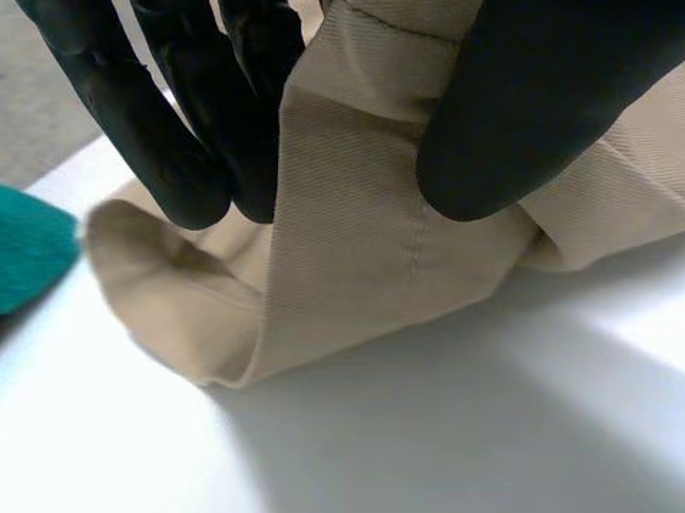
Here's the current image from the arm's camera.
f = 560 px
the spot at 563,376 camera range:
0.14 m.
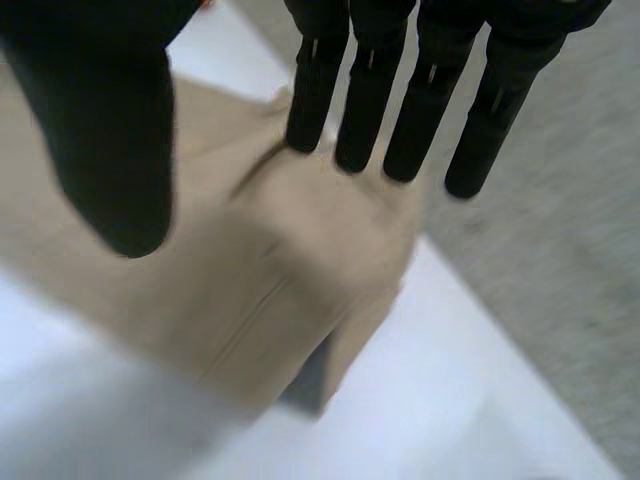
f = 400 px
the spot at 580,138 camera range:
0.50 m.
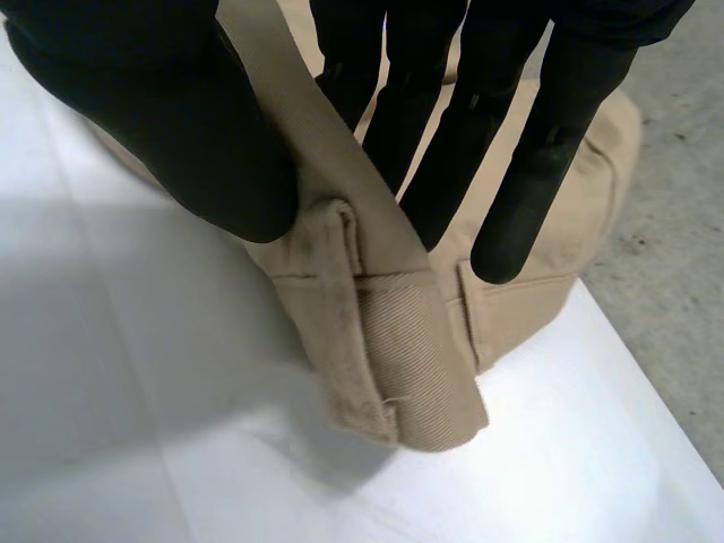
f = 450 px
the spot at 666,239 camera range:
0.47 m.
